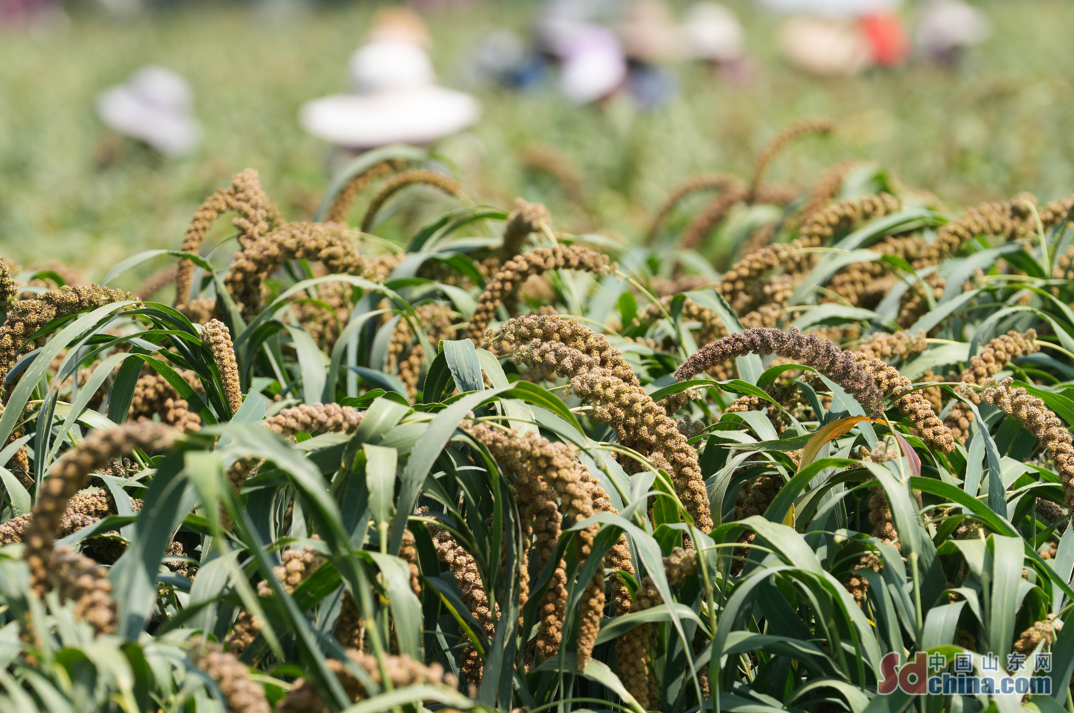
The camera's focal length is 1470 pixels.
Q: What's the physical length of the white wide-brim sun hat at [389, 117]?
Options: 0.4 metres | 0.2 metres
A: 0.4 metres
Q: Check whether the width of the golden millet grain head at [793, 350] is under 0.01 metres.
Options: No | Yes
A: No
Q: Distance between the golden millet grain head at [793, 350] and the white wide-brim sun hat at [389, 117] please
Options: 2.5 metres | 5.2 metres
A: 2.5 metres
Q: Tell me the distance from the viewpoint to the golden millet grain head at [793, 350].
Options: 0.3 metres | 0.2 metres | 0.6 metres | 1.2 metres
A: 1.2 metres
